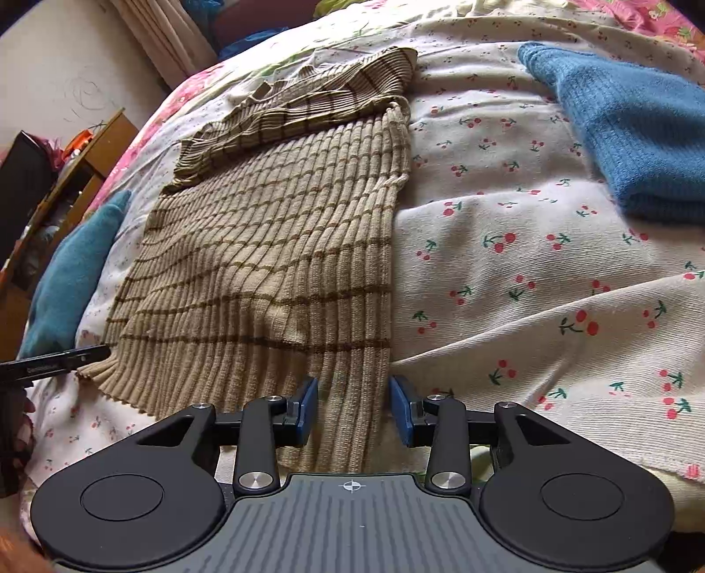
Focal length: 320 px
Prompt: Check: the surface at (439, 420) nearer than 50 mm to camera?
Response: No.

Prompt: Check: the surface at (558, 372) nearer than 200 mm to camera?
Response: Yes.

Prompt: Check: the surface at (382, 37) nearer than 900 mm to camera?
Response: Yes.

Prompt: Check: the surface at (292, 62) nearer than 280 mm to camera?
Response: No.

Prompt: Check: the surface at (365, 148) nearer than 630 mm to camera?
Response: Yes.

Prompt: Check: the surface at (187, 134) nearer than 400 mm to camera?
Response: No.

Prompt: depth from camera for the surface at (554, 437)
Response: 66 mm.

